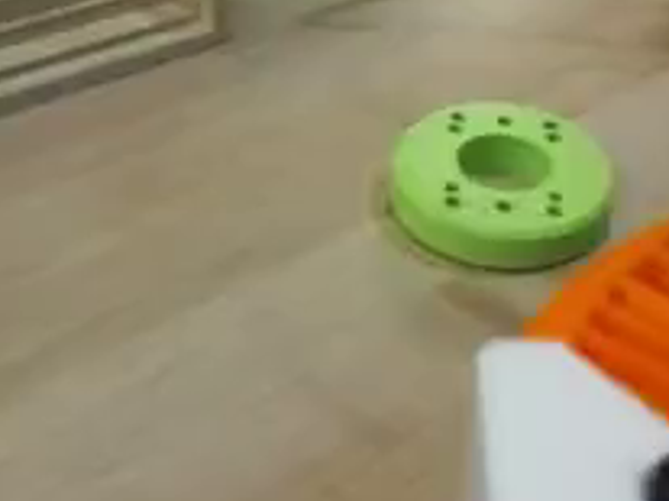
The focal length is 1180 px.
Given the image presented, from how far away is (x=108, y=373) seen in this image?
393 mm

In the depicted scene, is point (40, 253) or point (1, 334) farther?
point (40, 253)

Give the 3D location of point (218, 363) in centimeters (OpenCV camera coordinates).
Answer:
(-3.8, 3.7, 39.8)

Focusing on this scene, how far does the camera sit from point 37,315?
1.357 feet

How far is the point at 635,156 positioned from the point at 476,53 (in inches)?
4.05

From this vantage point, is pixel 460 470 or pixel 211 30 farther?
pixel 211 30

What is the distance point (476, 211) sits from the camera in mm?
433

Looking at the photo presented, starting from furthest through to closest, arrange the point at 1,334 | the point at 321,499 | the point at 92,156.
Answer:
the point at 92,156 > the point at 1,334 > the point at 321,499

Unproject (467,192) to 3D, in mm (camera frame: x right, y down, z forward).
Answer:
(50, -22, 441)

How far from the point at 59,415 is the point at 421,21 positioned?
29.2 cm

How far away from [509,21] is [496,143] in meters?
0.14

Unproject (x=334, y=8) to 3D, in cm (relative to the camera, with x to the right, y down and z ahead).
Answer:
(0.1, -12.1, 58.7)

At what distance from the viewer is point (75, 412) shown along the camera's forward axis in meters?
0.38

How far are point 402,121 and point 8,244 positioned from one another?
17.3cm

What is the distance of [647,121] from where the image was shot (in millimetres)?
518

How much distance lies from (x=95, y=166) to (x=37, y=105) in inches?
2.07

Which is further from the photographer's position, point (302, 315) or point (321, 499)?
point (302, 315)

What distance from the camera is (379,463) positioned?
14.41 inches

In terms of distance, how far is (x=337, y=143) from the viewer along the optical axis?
49.7 centimetres

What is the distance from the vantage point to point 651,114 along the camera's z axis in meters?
0.52

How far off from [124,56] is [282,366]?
0.20 meters

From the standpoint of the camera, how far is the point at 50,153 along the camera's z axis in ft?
1.59

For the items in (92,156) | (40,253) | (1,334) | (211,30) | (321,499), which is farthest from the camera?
(211,30)
